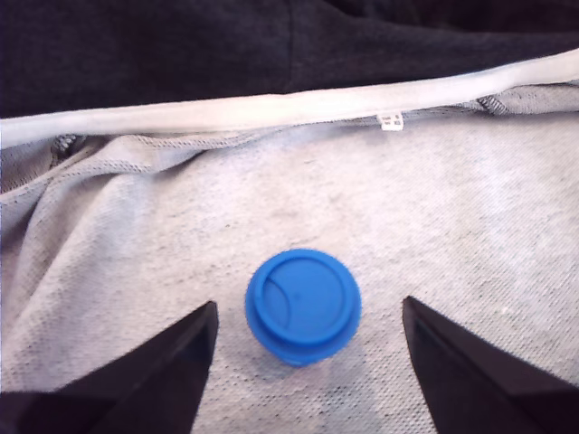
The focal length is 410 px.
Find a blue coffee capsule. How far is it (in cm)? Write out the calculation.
Pixel: (304, 306)
Edges: (263, 345), (344, 265)
Size in pixels = sqrt((344 - 263)**2 + (345 - 265)**2) = 114 px
True size ~ 3.7 cm
Distance = focal length * true size / size in pixels = 410 * 3.7 / 114 = 13.3 cm
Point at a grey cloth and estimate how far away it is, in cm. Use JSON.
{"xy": [452, 217], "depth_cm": 19.6}
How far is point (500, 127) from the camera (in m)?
0.230
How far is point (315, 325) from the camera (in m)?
0.126
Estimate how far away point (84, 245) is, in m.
0.165
